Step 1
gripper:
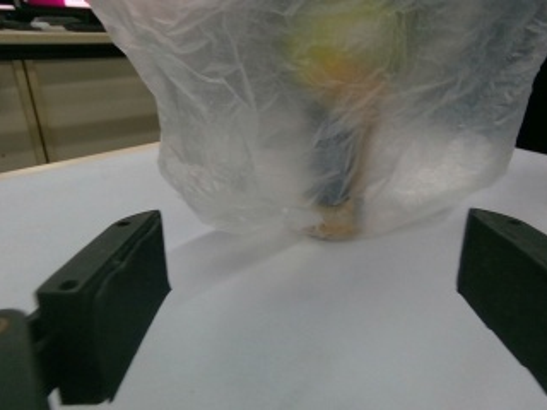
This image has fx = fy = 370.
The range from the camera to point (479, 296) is 9.1 cm.
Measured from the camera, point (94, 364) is 6.7 cm away.
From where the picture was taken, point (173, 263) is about 28.8 cm away.
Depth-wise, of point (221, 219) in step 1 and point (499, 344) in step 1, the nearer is point (499, 344) in step 1.
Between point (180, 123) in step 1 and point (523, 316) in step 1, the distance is 22.0 cm.
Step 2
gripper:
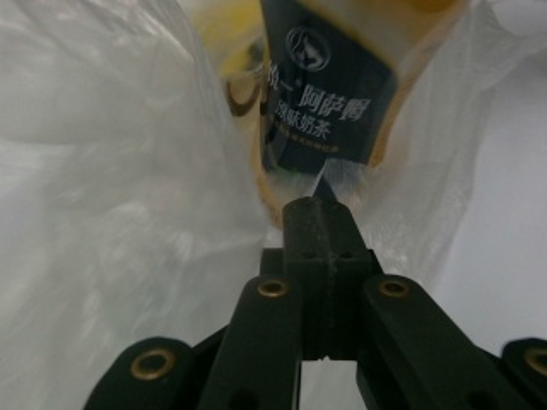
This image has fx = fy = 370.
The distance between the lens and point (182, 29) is 25.0 cm.
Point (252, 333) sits 6.0 cm from the camera.
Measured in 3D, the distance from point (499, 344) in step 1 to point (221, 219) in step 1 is 20.6 cm.
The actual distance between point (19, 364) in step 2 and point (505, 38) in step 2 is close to 37.8 cm.
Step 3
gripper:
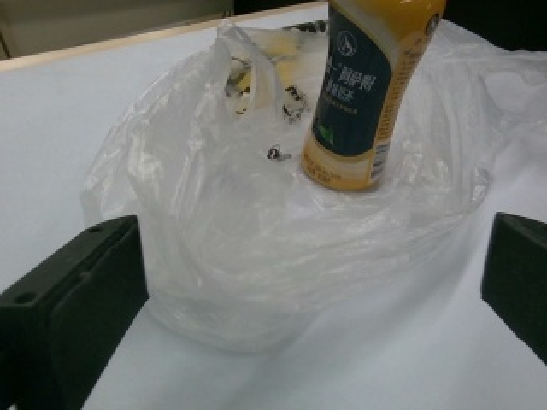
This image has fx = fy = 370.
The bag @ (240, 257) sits 20.9 cm from the camera.
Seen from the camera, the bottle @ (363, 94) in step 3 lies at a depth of 21.6 cm.
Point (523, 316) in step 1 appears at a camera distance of 7.7 cm.
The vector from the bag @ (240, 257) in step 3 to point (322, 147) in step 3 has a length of 9.5 cm.
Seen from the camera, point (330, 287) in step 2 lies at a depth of 8.0 cm.
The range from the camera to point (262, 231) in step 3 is 22.3 cm.
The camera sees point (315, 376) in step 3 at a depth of 17.5 cm.
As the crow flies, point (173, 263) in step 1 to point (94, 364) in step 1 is 22.7 cm.
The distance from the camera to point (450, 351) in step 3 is 19.3 cm.
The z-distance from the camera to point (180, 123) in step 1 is 24.7 cm.
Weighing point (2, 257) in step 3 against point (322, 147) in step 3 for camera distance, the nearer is point (2, 257) in step 3.
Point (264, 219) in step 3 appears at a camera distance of 22.9 cm.
